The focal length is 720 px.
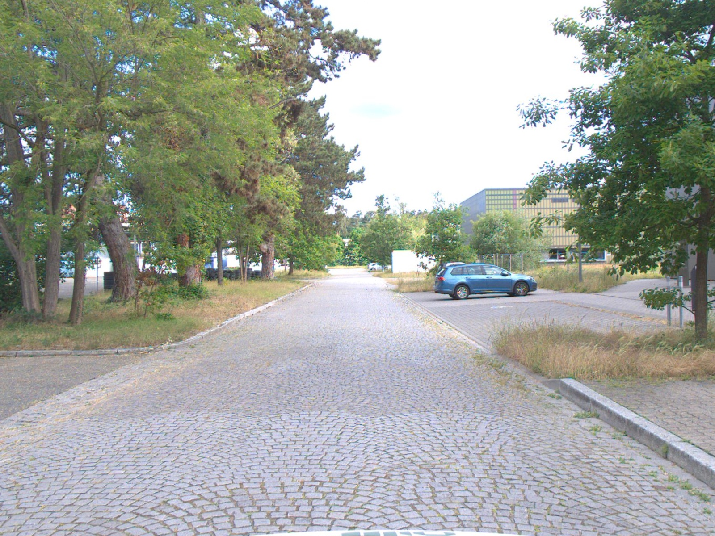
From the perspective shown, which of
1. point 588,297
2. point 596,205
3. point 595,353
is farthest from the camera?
point 588,297

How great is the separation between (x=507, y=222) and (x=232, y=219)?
46.0 m

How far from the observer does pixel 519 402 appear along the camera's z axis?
7940mm

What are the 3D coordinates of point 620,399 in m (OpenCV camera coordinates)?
(2.71, 1.29, 7.42)

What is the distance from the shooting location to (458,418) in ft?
23.1

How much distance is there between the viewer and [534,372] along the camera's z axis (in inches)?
408

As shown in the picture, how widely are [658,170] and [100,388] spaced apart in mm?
8103

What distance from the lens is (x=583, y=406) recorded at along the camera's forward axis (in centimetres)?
789

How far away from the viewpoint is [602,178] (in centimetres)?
1198

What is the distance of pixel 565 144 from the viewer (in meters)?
11.8

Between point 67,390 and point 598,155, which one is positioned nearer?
point 67,390

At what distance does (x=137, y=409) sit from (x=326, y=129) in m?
48.1

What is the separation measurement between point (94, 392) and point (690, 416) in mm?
7171

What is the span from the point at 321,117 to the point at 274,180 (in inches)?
816

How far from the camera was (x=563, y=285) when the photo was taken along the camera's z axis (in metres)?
34.7

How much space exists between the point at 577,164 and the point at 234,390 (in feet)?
19.8

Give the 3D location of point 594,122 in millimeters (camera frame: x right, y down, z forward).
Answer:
(3564, -2087, 10850)

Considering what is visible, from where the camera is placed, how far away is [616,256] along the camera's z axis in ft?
39.8

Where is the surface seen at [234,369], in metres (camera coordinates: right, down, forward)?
(-1.82, 1.44, 10.75)

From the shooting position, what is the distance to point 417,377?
9697mm

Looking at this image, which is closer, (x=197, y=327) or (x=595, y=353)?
(x=595, y=353)

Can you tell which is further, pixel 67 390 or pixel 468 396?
pixel 67 390

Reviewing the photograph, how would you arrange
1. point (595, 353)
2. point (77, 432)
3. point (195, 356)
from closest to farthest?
1. point (77, 432)
2. point (595, 353)
3. point (195, 356)
